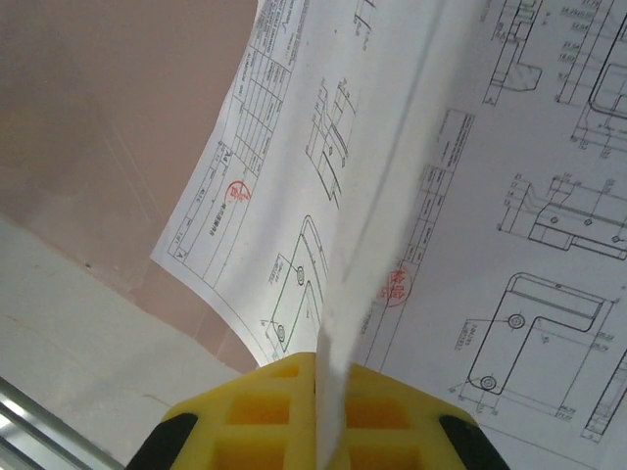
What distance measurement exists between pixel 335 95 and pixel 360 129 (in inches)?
0.91

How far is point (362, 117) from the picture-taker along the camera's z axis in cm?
17.6

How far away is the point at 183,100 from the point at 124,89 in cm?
4.2

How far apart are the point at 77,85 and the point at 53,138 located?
0.132 ft

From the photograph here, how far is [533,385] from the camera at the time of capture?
0.631 ft

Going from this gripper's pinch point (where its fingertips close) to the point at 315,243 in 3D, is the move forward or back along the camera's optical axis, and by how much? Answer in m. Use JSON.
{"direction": "forward", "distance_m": 0.105}

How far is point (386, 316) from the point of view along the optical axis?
20.8 cm

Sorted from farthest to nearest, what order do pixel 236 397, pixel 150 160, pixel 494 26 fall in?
pixel 150 160 → pixel 494 26 → pixel 236 397

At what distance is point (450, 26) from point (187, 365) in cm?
24.5

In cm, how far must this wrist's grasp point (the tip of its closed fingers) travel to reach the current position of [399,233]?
11.8

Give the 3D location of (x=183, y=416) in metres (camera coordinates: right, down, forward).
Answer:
(-0.021, 0.030, 0.062)

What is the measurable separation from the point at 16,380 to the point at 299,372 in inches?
13.00

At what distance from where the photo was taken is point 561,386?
0.619 feet

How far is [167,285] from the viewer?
0.805ft

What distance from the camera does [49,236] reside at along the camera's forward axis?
0.27 m

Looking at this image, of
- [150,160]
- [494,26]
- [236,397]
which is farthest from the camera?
[150,160]

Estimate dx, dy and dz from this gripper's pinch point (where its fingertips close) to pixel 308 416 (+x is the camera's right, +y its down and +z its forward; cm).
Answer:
(-0.2, -0.4, -3.1)

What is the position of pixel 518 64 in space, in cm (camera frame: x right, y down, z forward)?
(9.4, -7.8, 17.3)

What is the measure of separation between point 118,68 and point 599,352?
0.30 meters

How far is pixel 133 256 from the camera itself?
249 millimetres

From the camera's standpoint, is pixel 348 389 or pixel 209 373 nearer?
pixel 348 389

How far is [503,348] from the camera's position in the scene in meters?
0.19

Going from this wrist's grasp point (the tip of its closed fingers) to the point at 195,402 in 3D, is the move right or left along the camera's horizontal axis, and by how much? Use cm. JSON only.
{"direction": "left", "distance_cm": 2.2}

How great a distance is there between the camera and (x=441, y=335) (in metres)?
0.20

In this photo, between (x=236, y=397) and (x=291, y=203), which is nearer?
(x=236, y=397)

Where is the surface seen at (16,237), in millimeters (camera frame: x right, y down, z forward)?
(-214, 2, 276)

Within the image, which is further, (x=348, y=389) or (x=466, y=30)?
(x=466, y=30)
